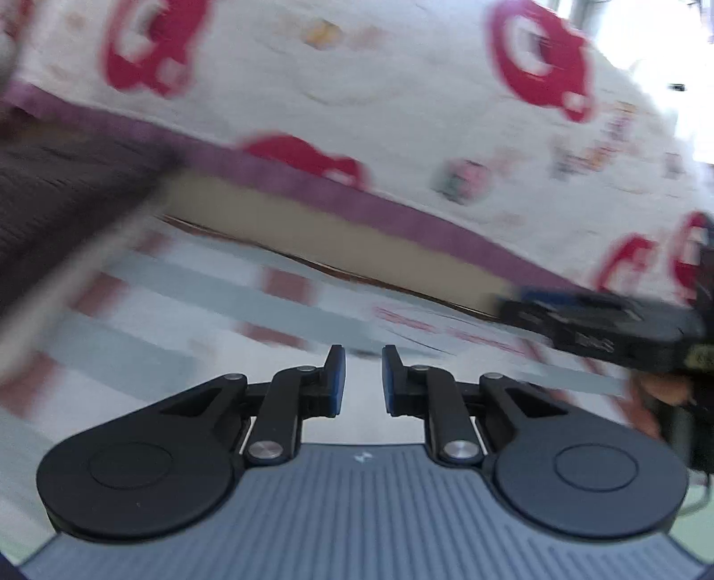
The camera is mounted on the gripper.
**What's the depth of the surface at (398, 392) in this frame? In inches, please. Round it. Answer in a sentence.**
The camera is separated from the surface at (398, 392) by 4in.

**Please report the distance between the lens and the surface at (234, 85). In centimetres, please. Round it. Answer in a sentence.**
From the viewpoint of this photo, the surface at (234, 85) is 35cm away.

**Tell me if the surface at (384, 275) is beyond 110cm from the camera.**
No

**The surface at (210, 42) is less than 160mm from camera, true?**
No

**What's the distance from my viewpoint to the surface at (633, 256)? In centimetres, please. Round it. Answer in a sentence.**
The distance from the camera to the surface at (633, 256) is 52cm.

